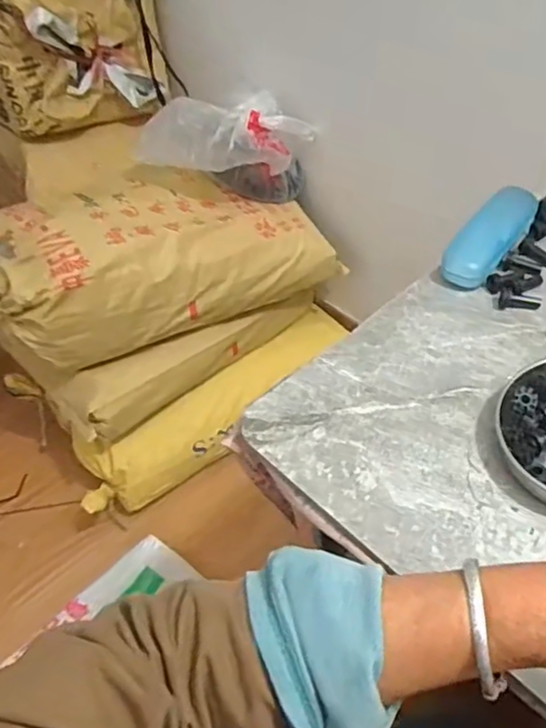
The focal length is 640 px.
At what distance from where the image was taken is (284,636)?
27.3 cm

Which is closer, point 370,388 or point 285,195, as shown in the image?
point 370,388

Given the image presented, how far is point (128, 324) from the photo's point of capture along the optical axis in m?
1.189

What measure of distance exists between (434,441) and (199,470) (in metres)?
0.984

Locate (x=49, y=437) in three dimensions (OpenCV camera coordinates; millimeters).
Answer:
(-501, 172, 1540)

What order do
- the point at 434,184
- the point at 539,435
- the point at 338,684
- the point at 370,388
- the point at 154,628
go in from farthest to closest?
the point at 434,184, the point at 370,388, the point at 539,435, the point at 154,628, the point at 338,684

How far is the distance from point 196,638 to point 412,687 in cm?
9.6

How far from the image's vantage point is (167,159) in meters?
1.192

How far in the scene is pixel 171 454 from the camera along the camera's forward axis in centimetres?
136.2

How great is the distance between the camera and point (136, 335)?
121.5 cm

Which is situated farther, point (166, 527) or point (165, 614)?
point (166, 527)

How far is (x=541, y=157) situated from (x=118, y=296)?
103.8 cm

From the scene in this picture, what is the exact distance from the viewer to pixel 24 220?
3.739 feet

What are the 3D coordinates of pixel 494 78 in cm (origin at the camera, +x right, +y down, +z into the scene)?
(49.8, -63.7, 141.6)

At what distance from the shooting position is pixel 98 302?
1.125 meters

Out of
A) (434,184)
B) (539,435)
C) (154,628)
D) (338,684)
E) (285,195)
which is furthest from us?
(434,184)

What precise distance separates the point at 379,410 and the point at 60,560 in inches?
45.01

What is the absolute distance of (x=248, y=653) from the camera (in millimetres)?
277

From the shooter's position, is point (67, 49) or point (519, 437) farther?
point (67, 49)

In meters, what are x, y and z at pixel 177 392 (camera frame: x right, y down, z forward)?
(-0.188, 0.061, 1.338)

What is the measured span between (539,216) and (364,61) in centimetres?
95.8

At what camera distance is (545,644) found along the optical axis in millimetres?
235

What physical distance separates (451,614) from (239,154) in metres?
1.069
